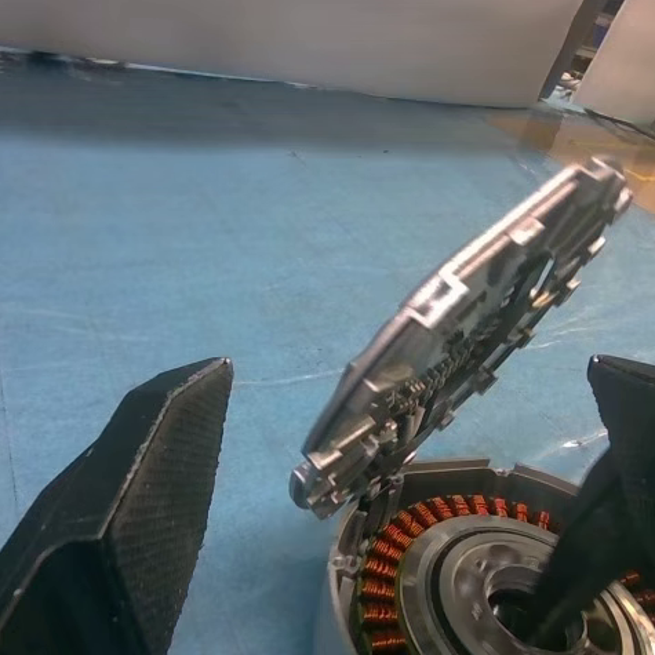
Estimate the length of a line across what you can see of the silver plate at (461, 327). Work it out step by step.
True size ≈ 9.6 cm
Opposite edges: (303, 506), (609, 161)
Size in the image = √((609 - 303)² + (506 - 161)²) = 461 px
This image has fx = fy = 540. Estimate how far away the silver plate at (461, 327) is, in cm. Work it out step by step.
Depth = focal length × true size / size in the image = 540 × 9.6 / 461 = 11.2 cm
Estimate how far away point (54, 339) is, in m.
0.201
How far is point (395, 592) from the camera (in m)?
0.123
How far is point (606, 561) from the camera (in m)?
0.118
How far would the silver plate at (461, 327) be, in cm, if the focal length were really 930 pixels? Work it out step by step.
Depth = focal length × true size / size in the image = 930 × 9.6 / 461 = 19.4 cm
